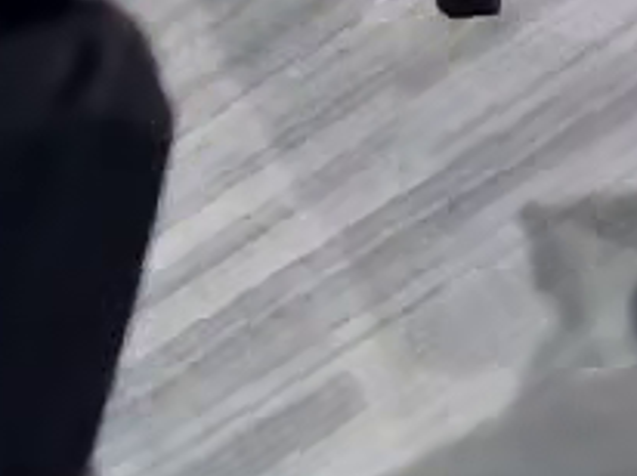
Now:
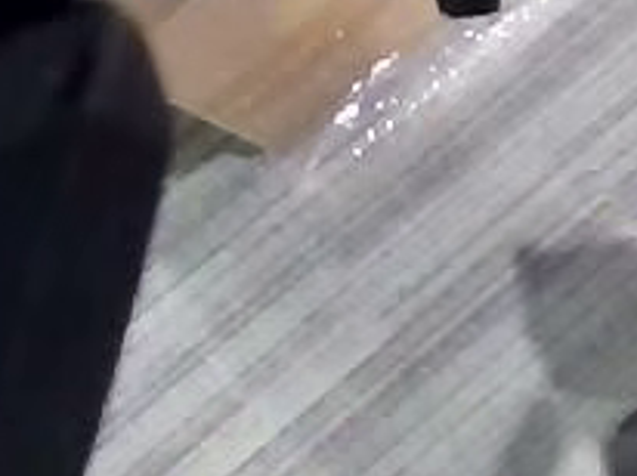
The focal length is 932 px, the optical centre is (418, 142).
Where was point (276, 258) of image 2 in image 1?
[346, 80]
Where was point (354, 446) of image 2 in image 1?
[397, 263]
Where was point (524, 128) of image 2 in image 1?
out of view
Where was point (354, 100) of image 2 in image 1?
out of view
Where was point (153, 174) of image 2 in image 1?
on the gripper
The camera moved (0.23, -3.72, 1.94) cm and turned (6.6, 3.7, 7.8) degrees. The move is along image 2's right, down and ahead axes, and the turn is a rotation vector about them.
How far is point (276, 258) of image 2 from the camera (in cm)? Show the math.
Match in image 1: (346, 80)
Lens distortion: small
Without the rotation = (346, 80) rotated by (-6.6, -3.7, -7.8) degrees = (285, 202)
Parallax in y = 202 - 258 = -56 px
Pixels from centre = 202 - 142 = 60 px
Depth = (focal length * move down - pixels from centre * move ahead) / parallax = (932 * (-3.72) - 60 * 1.94) / (-56) = (-3467.04 - 116.4) / (-56) = -3583.44 / (-56) = 64.0 cm
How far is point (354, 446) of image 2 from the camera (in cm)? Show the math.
Match in image 1: (397, 263)
Lens distortion: small
Without the rotation = (397, 263) rotated by (-6.6, -3.7, -7.8) degrees = (360, 381)
Parallax in y = 381 - 446 = -65 px
Pixels from centre = 381 - 142 = 239 px
Depth = (focal length * move down - pixels from centre * move ahead) / parallax = (932 * (-3.72) - 239 * 1.94) / (-65) = (-3467.04 - 463.66) / (-65) = -3930.7 / (-65) = 60.5 cm
